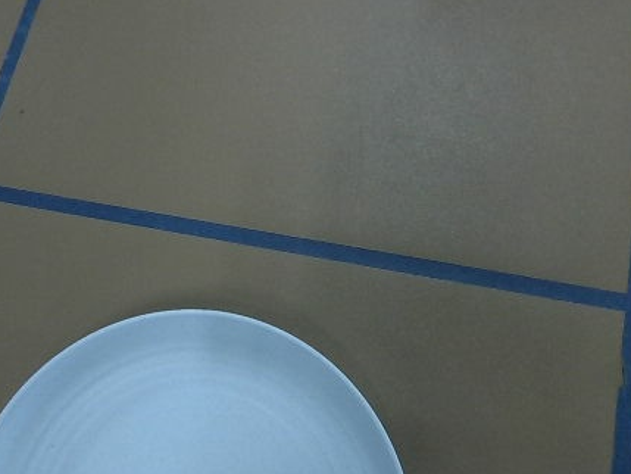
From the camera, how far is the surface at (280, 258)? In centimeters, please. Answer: Looks like 39.7 cm.
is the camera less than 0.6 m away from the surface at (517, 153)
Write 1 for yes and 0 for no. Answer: 1
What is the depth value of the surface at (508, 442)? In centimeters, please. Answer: It's 35.9 cm away.
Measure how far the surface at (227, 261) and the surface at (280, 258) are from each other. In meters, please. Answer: Close to 0.031 m.
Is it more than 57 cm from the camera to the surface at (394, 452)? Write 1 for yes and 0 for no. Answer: 0
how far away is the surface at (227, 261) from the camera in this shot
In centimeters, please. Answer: 39.7 cm.
